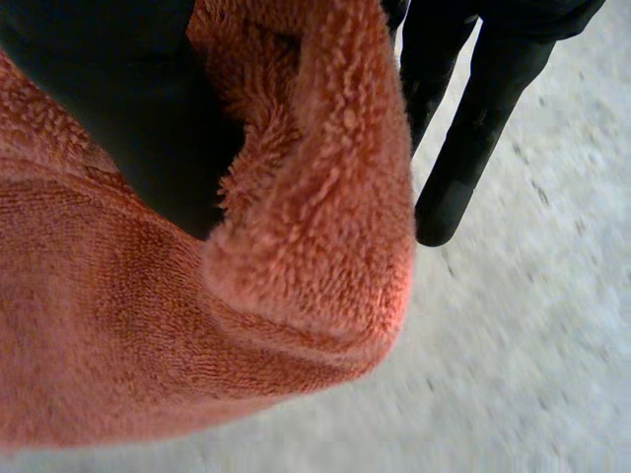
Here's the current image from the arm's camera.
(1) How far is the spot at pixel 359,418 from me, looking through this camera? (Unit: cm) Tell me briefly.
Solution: From the lens, the spot at pixel 359,418 is about 40.8 cm away.
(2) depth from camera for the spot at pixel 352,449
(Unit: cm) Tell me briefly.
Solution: The spot at pixel 352,449 lies at roughly 39.5 cm from the camera.
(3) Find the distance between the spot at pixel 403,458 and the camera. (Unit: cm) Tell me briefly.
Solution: From the lens, the spot at pixel 403,458 is about 40.4 cm away.
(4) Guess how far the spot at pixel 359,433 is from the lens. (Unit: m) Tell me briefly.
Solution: The estimated depth of the spot at pixel 359,433 from the camera is 0.402 m.
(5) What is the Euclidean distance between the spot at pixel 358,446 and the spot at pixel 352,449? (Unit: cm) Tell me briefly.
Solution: The spot at pixel 358,446 and the spot at pixel 352,449 are 0.7 cm apart.
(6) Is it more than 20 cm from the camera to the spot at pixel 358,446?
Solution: Yes.
